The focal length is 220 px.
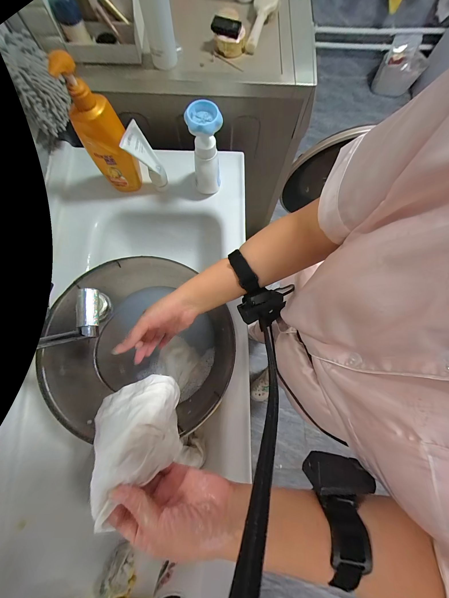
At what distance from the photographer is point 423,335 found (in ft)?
0.52

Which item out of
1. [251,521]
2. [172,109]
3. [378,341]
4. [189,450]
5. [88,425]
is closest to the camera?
[251,521]

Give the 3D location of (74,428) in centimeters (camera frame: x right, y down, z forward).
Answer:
(-25.5, 22.1, 37.9)

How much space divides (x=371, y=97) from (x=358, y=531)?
2.19 metres

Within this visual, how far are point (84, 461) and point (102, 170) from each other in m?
0.65

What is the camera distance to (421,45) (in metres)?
1.29

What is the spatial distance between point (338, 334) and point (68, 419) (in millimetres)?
448

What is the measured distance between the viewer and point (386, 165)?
0.20 meters

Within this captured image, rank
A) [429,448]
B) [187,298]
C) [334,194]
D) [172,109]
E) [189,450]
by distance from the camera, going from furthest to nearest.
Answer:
[172,109] > [189,450] > [187,298] > [334,194] > [429,448]

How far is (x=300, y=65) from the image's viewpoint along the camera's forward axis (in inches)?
50.60

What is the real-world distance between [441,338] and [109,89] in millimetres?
748

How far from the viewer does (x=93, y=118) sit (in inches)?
15.93

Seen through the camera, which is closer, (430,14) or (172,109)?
(172,109)

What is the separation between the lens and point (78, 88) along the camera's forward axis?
366 millimetres

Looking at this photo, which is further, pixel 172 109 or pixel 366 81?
pixel 366 81

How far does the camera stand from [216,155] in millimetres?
493

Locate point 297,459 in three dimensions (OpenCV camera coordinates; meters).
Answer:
(0.401, 0.885, 1.233)

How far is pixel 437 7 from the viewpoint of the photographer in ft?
3.82

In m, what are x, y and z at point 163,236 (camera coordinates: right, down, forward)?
(-0.175, -0.181, 0.645)

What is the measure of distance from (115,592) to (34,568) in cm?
16.5

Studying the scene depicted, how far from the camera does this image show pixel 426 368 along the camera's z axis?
0.516 ft

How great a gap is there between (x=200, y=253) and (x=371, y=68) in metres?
1.75

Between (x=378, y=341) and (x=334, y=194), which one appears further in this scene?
(x=334, y=194)
